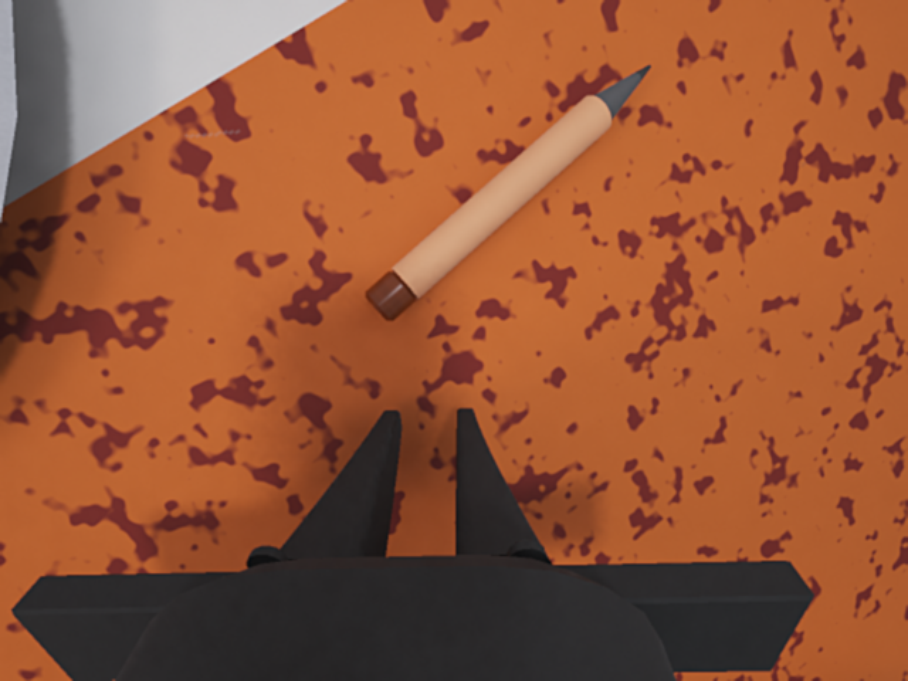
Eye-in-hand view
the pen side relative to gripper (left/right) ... Right.
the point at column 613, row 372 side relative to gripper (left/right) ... Right.
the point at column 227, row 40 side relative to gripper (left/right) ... Left.
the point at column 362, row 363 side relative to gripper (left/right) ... Left.
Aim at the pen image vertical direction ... Up.
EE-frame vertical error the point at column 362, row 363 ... 0.013 meters up.
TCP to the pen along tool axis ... 0.017 meters.
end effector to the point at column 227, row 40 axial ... 0.027 meters.
